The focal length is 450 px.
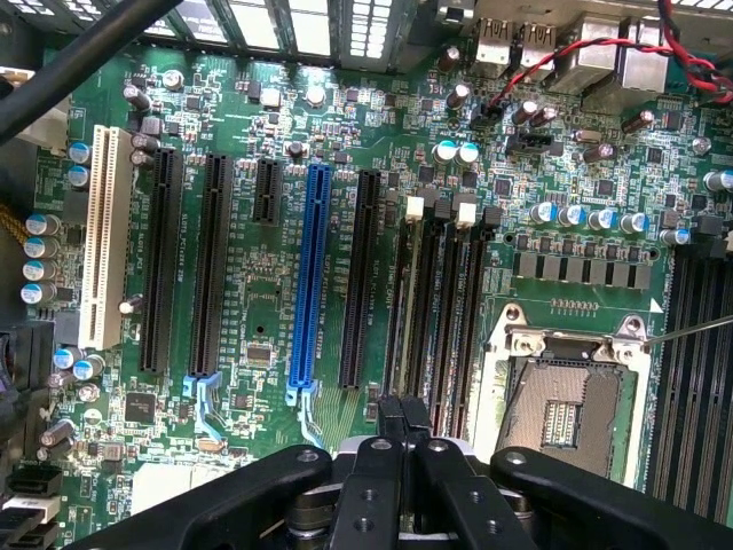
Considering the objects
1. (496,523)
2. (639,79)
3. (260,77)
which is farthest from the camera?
(260,77)

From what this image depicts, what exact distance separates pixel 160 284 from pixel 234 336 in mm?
36

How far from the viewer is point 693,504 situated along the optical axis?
0.205m

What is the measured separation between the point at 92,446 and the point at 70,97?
0.474 feet

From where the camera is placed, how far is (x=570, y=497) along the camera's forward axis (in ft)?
0.292

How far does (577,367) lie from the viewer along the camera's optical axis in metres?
0.198

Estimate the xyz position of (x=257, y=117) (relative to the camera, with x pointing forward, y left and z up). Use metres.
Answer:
(0.187, 0.045, 0.068)

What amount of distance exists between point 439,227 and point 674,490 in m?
0.163

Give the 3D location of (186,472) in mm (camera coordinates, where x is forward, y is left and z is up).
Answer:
(189, 76, -81)

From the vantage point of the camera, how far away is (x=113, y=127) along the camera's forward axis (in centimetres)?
16.9

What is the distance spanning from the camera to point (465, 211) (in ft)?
0.574

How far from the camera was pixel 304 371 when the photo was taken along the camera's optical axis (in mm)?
185

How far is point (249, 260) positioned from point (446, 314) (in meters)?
0.087

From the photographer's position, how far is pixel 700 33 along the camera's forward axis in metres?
0.171

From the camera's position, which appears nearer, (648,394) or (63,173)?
(63,173)

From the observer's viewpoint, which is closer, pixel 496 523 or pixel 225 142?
pixel 496 523

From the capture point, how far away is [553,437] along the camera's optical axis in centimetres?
20.0

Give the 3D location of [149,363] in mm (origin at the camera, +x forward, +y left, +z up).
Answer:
(182, 88, -34)

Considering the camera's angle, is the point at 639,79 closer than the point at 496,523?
No

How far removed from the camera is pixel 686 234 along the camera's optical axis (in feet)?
0.630

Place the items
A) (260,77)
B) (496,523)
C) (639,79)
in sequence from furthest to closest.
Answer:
1. (260,77)
2. (639,79)
3. (496,523)

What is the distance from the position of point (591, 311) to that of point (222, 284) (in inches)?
6.34

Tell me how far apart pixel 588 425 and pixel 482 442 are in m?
0.049
